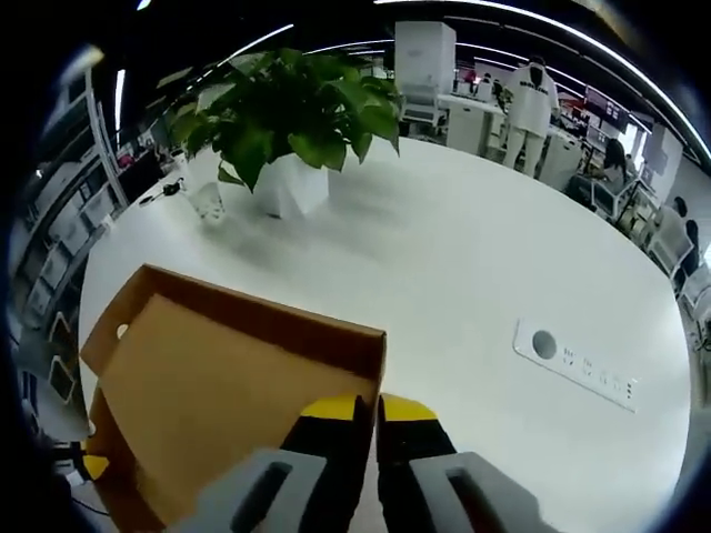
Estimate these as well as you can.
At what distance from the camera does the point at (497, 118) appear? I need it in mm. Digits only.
2028
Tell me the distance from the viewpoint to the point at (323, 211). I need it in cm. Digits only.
41.0
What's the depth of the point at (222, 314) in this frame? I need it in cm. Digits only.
14.9
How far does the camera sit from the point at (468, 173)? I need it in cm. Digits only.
52.2
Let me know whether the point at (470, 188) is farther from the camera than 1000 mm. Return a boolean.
false
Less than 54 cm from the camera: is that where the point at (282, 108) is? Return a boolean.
true
